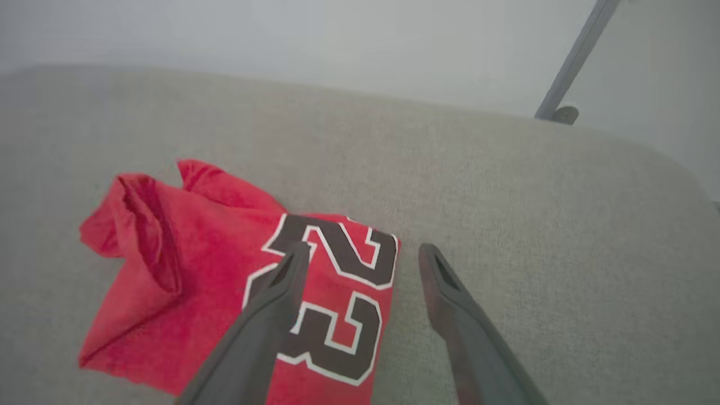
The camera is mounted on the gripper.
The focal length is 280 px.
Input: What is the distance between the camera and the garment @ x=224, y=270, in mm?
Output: 155 mm
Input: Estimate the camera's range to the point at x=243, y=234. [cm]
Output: 16.3 cm
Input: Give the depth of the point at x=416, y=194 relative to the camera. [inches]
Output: 9.8 in
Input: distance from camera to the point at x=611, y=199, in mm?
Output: 257 mm
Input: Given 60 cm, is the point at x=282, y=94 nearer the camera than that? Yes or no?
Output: yes
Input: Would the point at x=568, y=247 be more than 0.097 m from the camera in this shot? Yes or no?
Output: yes
